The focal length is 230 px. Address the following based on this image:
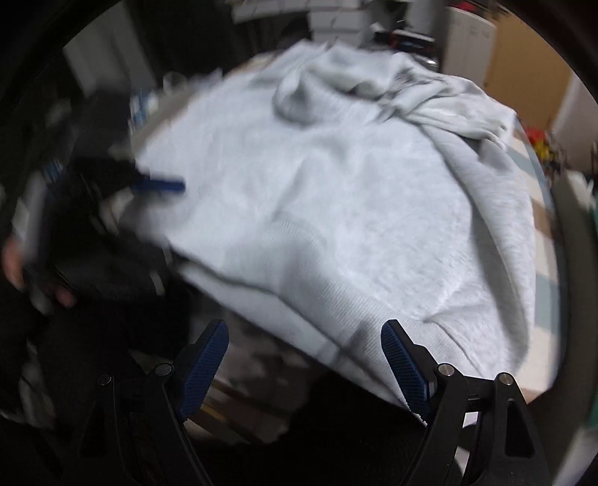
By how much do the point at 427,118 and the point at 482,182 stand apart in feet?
0.442

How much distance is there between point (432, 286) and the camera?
6.95 inches

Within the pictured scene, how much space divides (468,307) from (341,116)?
247 mm

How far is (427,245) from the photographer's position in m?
0.189

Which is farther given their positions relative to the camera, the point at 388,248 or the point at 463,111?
the point at 463,111

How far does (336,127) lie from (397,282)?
18.0cm

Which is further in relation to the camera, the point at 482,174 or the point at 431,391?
the point at 482,174

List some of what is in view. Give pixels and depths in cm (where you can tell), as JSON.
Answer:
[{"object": "hoodie", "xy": [336, 194], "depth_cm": 19.9}, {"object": "wooden door", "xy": [523, 56]}]

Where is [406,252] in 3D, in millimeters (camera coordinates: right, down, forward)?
(87, -4, 188)

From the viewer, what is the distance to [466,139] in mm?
241

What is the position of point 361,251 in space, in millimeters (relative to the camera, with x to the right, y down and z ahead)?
(47, -5, 190)

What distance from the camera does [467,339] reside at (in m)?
0.146

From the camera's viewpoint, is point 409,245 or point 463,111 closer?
point 409,245

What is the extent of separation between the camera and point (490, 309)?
0.532ft

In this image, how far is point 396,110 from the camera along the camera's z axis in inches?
9.76

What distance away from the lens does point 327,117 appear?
23.6 cm

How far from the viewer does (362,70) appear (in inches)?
9.00

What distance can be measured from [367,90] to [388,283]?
254 mm
